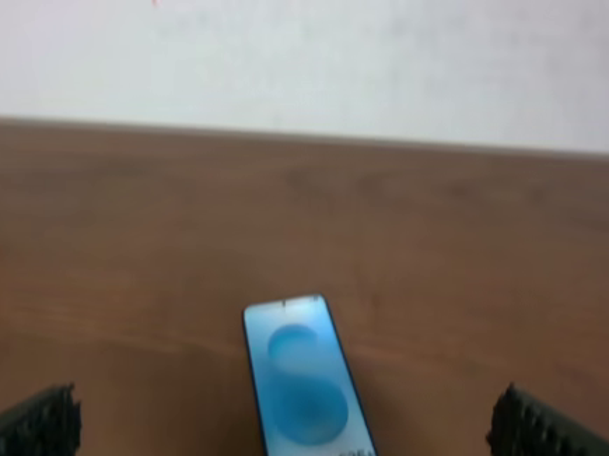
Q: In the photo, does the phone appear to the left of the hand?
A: no
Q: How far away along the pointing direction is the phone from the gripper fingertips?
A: ~159 mm
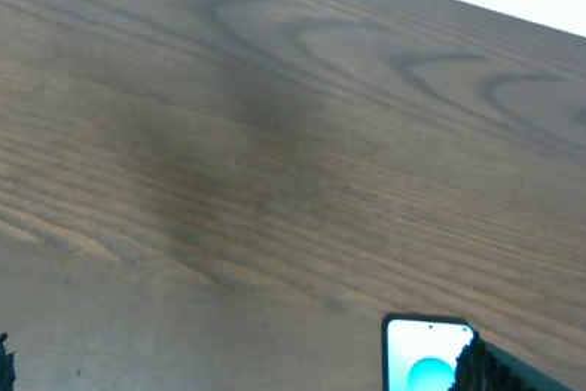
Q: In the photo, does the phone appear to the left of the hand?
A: no
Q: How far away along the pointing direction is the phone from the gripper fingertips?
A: ~218 mm
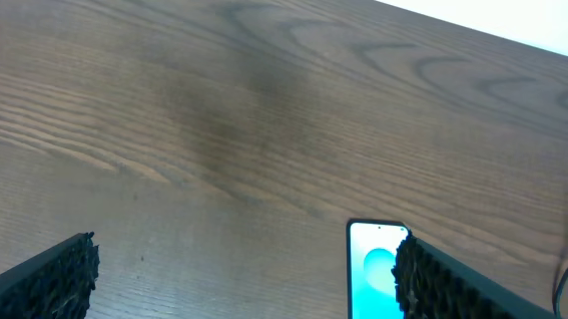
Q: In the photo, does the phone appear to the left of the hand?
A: no
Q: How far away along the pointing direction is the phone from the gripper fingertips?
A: ~218 mm
